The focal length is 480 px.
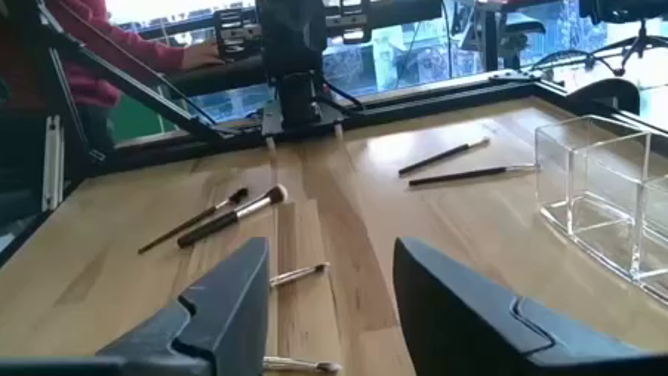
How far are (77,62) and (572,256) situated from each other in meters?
0.69

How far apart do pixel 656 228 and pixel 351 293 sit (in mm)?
251

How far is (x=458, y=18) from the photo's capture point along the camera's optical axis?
2.96 meters

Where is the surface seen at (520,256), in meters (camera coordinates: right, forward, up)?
(0.148, 0.402, -0.055)

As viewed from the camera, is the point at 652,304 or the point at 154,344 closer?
the point at 154,344

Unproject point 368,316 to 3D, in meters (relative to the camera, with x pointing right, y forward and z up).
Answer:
(0.024, 0.362, -0.094)

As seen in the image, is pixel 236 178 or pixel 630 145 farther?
pixel 236 178

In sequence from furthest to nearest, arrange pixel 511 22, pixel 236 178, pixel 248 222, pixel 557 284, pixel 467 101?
pixel 511 22, pixel 467 101, pixel 236 178, pixel 248 222, pixel 557 284

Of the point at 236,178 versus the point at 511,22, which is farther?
the point at 511,22

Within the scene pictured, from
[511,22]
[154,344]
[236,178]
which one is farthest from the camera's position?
[511,22]

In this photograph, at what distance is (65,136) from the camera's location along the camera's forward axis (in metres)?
0.71

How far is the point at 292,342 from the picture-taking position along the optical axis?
0.35 metres

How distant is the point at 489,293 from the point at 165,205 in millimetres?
568

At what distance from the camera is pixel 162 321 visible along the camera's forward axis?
0.217 ft

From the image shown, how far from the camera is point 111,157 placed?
0.75m

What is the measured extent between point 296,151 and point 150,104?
9.37 inches

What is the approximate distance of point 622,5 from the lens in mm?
2953

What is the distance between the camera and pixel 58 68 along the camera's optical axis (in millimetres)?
692

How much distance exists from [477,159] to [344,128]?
0.23 meters

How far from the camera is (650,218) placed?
1.391ft

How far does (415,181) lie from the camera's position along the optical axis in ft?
1.82

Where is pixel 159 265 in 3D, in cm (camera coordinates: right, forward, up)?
(-17.2, 46.7, -7.6)

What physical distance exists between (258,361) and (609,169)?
49.1cm
